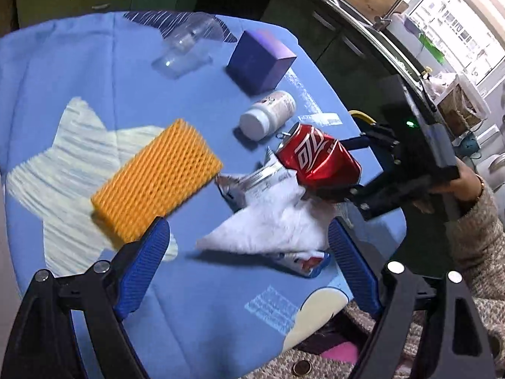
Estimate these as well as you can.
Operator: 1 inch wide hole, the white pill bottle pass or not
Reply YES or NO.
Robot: NO
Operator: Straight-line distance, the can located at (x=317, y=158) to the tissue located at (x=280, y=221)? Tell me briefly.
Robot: The distance is about 4.0 inches.
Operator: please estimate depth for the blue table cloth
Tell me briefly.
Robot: Somewhere near 10.5 inches.
